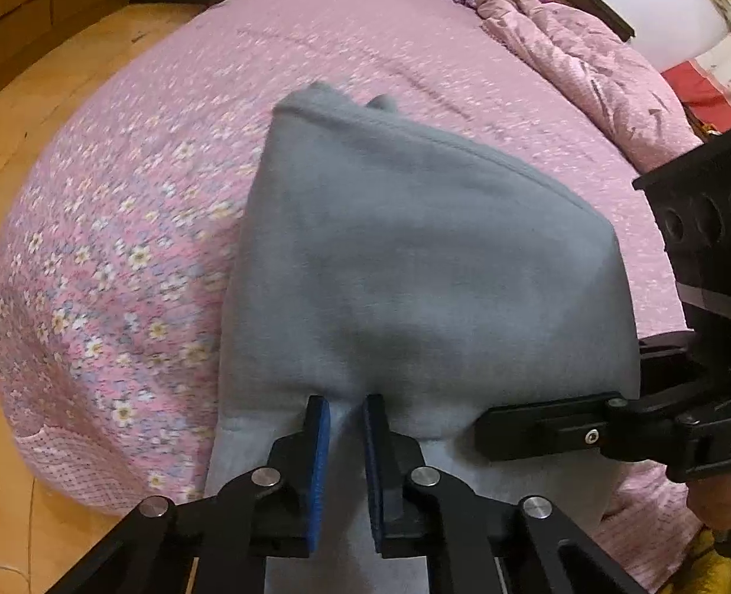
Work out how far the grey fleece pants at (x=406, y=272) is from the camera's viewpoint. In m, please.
Estimated at 0.114 m.
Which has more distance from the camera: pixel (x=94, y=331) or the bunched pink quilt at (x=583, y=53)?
My answer is the bunched pink quilt at (x=583, y=53).
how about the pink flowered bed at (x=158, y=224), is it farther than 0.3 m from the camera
No
